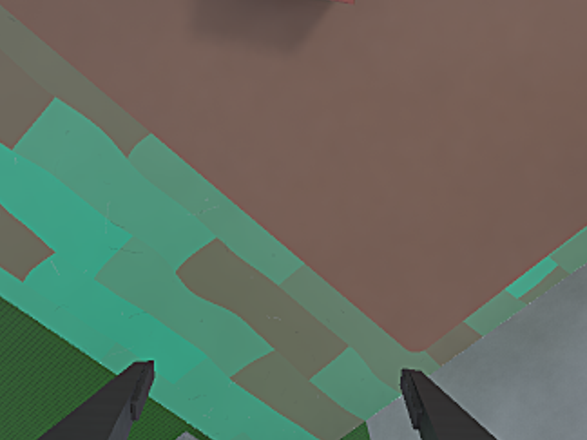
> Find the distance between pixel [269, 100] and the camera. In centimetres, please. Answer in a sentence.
Pixel [269, 100] sits about 37 centimeters away.
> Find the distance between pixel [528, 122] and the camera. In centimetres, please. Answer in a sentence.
Pixel [528, 122] sits about 40 centimeters away.
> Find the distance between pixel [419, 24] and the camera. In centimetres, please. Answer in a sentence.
Pixel [419, 24] sits about 36 centimeters away.
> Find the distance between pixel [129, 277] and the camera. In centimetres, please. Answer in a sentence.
Pixel [129, 277] sits about 42 centimeters away.
